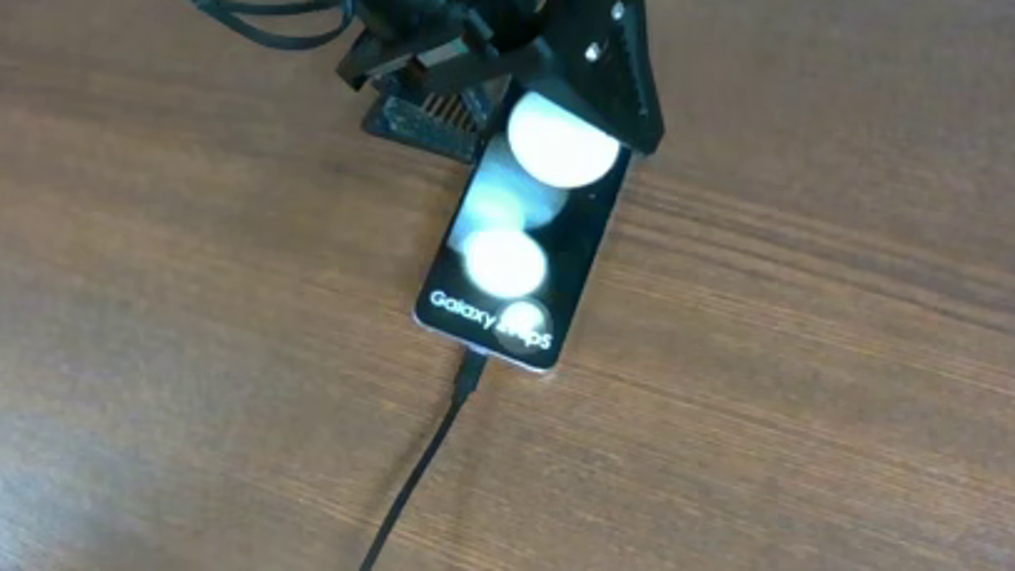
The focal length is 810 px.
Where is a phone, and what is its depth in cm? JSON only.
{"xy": [517, 253], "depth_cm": 39.6}
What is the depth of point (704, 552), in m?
0.34
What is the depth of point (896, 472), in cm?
33.9
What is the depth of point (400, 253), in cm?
41.7
